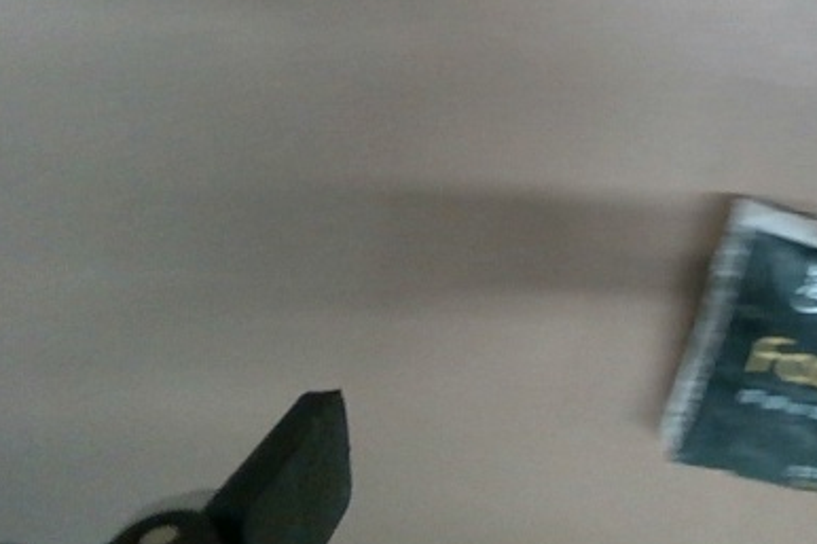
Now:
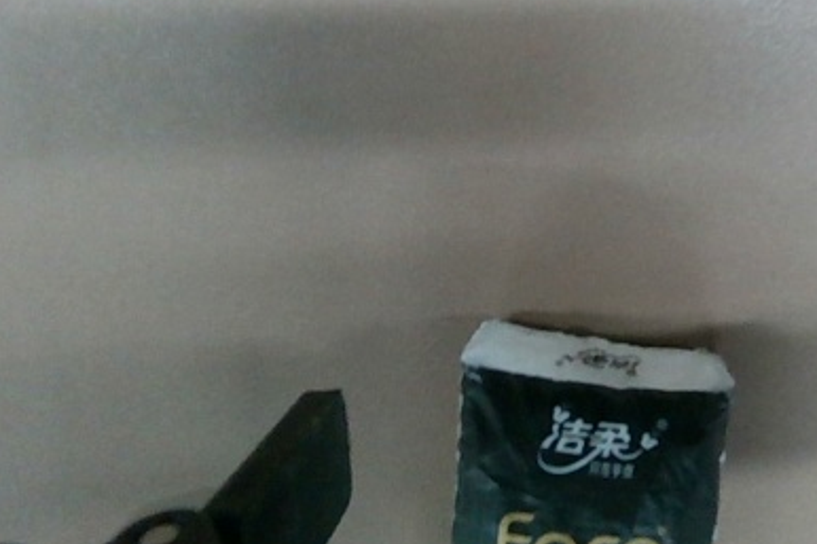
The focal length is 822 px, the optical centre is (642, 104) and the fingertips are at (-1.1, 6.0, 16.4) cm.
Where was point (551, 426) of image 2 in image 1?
[804, 278]
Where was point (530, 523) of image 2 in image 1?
[778, 345]
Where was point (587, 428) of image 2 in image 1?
out of view
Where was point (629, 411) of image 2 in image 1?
out of view
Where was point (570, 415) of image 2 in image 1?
out of view
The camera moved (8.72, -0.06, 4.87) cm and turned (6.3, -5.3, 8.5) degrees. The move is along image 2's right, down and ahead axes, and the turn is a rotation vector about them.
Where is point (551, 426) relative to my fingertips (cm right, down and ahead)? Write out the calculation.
Match in image 1: (804, 278)
Lens distortion: small
With the camera's turn undone = (804, 278) rotated by (-6.3, 5.3, -8.5) degrees = (923, 347)
Shift in x = 923 - 551 = 372 px
Pixels from centre = 923 - 642 = 281 px
Depth = (focal length * move right - pixels from centre * move ahead) / shift = (822 * 8.72 - 281 * 4.87) / 372 = (7167.84 - 1368.47) / 372 = 5799.37 / 372 = 15.6 cm
Right of the camera = (x - centre x) * depth / focal length = (551 - 642) * 15.6 / 822 = -1.7 cm
Down from the camera = (y - centre y) * depth / focal length = (426 - 104) * 15.6 / 822 = 6.1 cm
From the fingertips = (right, down, depth) - fingertips = (-1.7, 6.1, 15.6) - (-1.1, 6.0, 16.4) = (-0.6, 0.1, -0.8) cm
Between the fingers? yes
